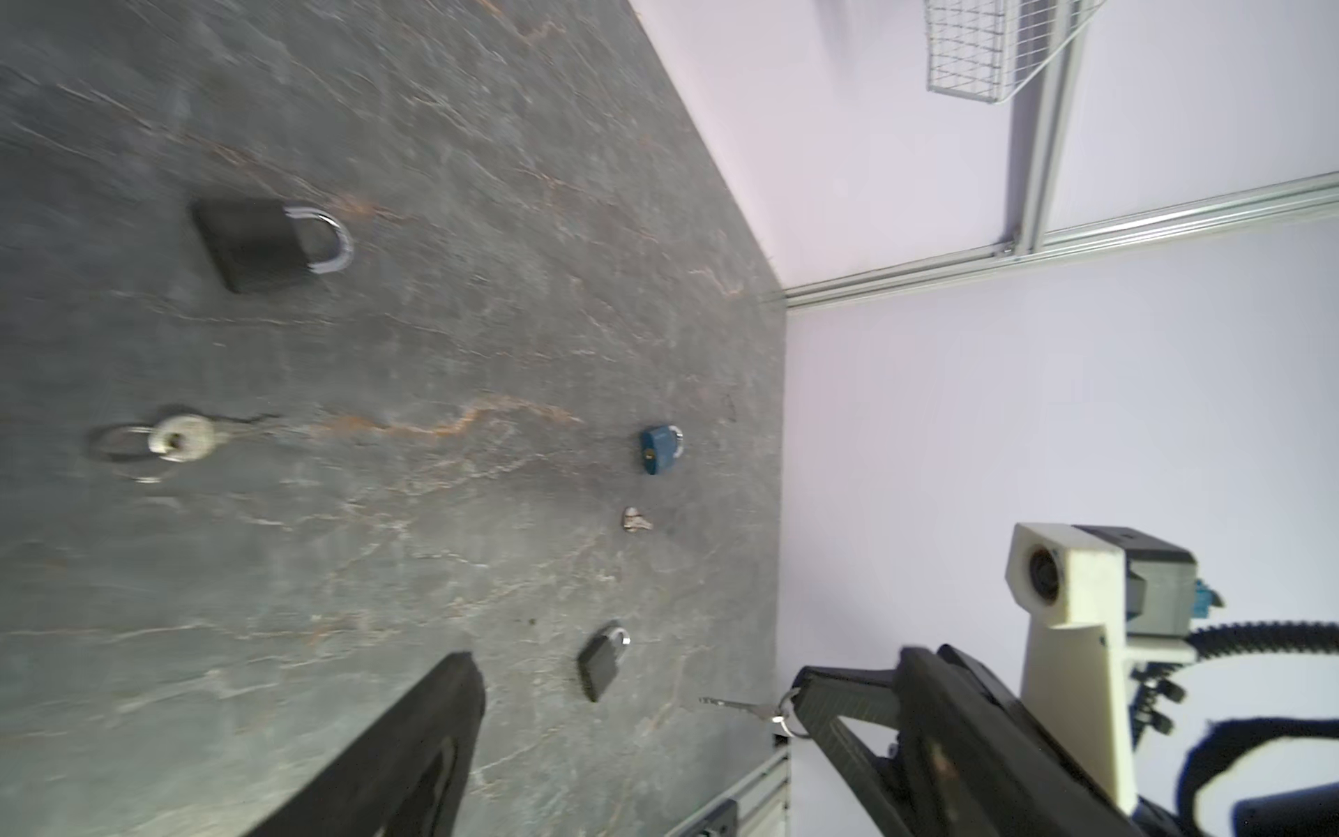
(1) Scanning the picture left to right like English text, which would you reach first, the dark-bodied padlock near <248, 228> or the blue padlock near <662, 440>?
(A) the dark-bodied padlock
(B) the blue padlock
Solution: A
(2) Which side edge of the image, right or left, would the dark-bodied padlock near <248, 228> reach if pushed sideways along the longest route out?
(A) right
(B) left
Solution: A
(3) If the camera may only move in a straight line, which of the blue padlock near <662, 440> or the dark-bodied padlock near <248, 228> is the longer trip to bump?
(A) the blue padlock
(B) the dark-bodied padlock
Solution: A
